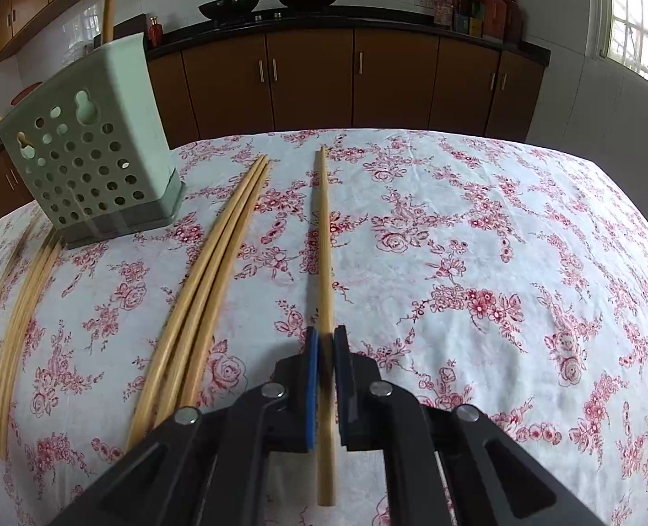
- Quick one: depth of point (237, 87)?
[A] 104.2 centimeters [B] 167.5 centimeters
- A
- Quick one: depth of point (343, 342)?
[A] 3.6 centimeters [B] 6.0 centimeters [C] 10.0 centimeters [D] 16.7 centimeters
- C
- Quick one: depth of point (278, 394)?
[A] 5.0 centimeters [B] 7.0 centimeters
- B
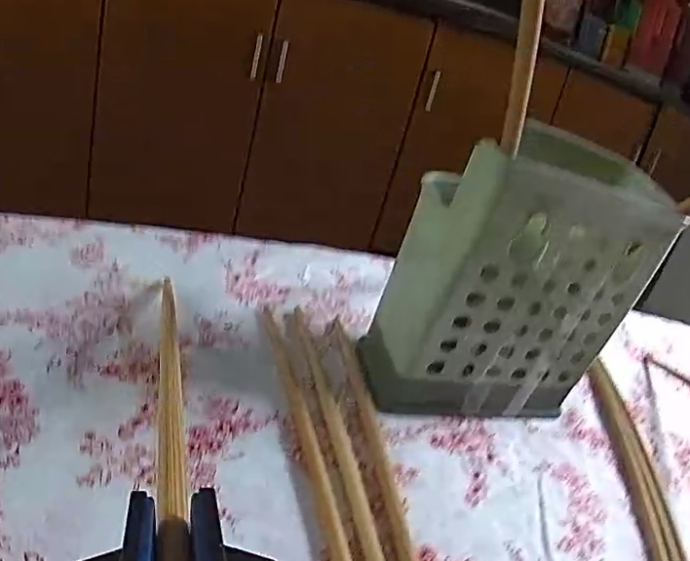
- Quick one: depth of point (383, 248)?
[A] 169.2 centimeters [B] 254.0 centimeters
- A
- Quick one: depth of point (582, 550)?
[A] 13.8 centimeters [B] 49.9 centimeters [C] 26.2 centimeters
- C
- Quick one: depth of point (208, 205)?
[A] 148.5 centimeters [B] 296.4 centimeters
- A
